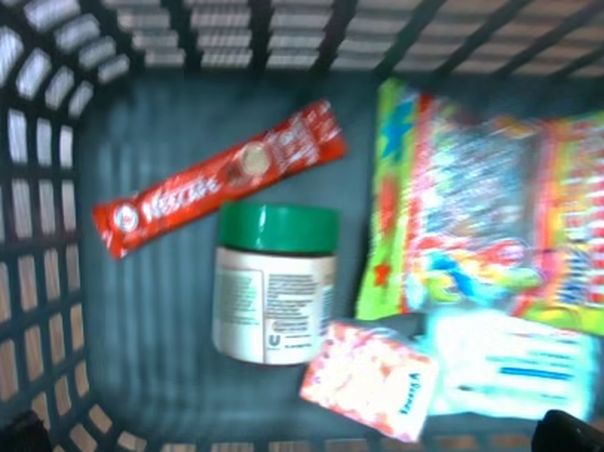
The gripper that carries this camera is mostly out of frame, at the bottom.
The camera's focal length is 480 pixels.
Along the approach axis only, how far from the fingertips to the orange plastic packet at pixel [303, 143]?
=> 21.9 centimetres
